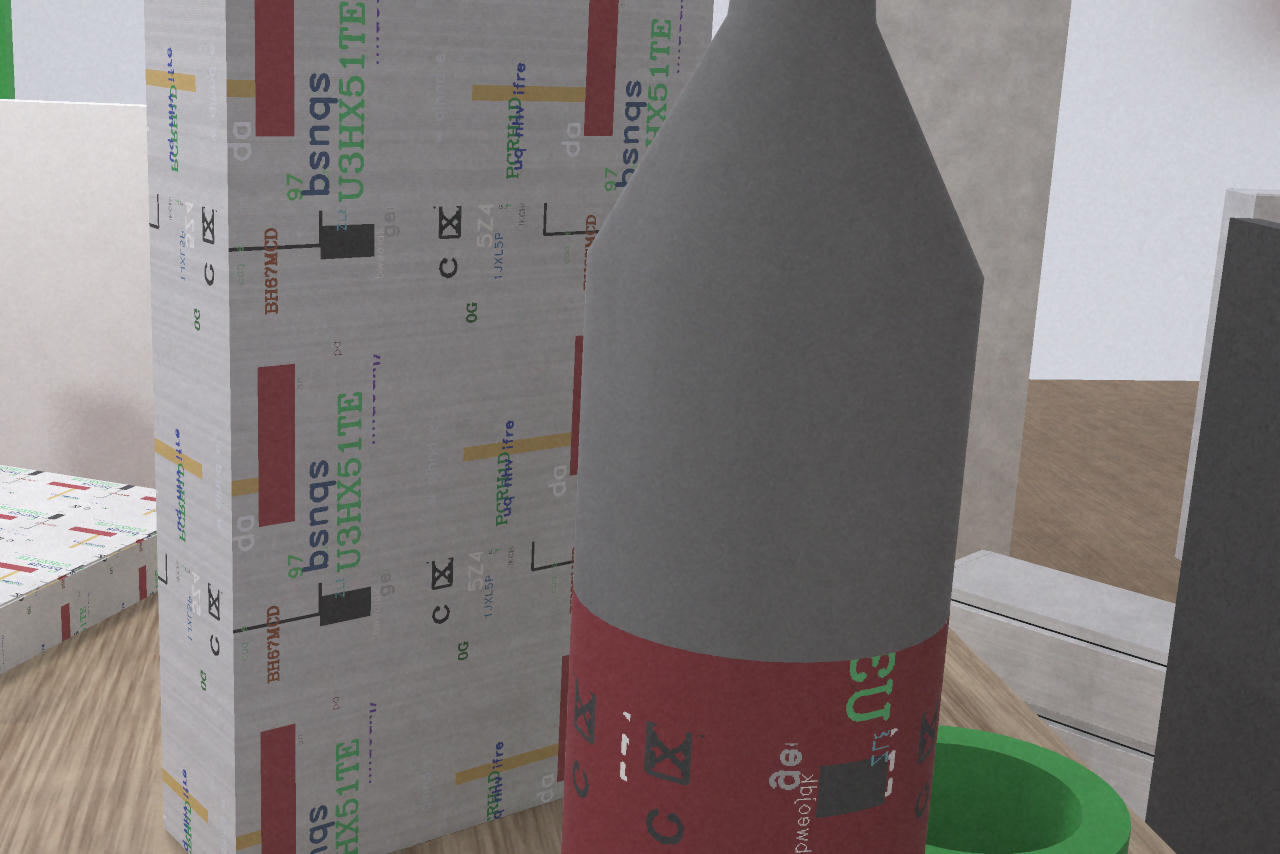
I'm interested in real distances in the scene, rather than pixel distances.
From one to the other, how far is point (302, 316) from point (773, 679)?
21.8 cm

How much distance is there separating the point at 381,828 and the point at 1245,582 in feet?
2.15

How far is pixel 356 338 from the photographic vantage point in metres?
0.50

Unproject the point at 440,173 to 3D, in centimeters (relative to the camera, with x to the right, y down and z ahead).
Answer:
(-6.3, -8.0, 50.4)

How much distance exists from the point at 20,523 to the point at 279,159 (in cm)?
39.1

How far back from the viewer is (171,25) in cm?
47.8

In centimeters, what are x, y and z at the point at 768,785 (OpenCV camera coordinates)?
(2.7, 7.6, 33.9)

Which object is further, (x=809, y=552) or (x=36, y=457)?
(x=36, y=457)

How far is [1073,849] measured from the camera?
1.579 ft

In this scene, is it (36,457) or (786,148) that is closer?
(786,148)

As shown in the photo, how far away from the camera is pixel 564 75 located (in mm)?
525

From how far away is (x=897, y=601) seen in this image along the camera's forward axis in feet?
1.11

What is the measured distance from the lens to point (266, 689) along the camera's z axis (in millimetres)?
506

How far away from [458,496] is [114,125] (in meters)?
0.73

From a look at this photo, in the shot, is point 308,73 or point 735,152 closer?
point 735,152

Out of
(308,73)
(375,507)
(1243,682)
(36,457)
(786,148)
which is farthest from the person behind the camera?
(36,457)

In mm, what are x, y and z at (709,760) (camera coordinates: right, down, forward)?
(15, 71, 340)

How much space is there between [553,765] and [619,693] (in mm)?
252

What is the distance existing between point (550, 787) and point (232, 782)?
0.425 ft

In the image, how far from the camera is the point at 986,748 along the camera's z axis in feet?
1.79

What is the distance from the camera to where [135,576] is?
2.515 feet

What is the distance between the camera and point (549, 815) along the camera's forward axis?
1.919 ft

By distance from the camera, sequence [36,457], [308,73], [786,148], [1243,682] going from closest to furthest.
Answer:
1. [786,148]
2. [308,73]
3. [1243,682]
4. [36,457]
